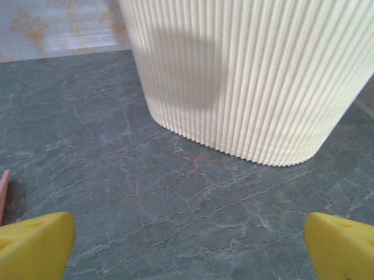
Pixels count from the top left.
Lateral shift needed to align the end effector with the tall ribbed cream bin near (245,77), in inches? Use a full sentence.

Relative to the jaws, the side-to-side position of the tall ribbed cream bin near (245,77) is 1.5 in right.

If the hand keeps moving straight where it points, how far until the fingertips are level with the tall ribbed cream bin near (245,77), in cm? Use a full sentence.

Along the gripper's pointing direction, the tall ribbed cream bin near (245,77) lies ahead of the fingertips by 8.7 cm.

